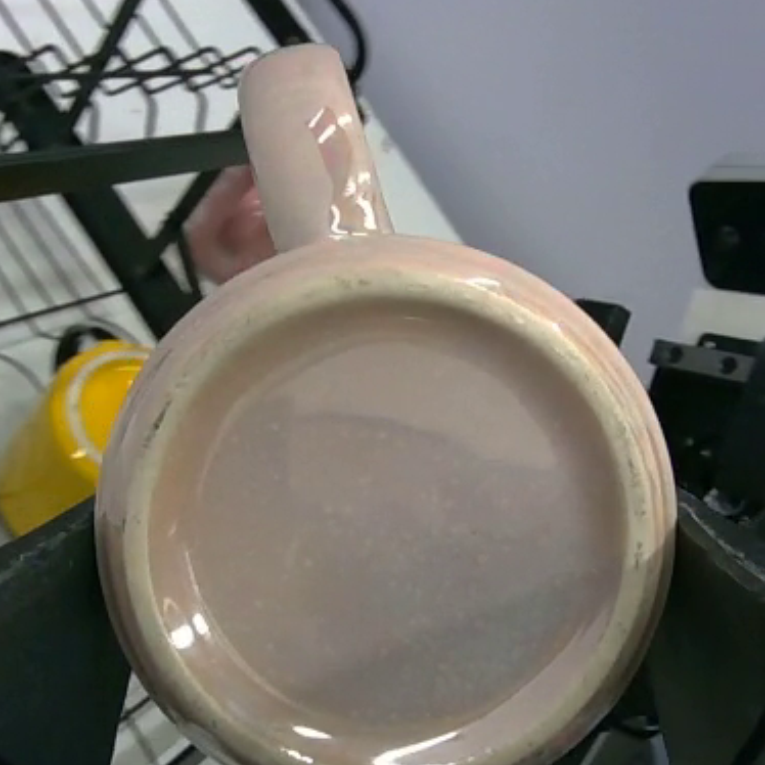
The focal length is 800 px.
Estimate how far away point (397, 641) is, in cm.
11.3
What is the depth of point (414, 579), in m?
0.113
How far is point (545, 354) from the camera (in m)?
0.109
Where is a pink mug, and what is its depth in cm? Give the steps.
Location: (381, 532)
Opposite edges: (146, 363), (672, 557)
Size in the image = √((672 − 146)² + (557 − 363)²) = 561 px
Physical size ≈ 7.9 cm
Depth = focal length × physical size / size in the image = 800 × 7.9 / 561 = 11.3 cm
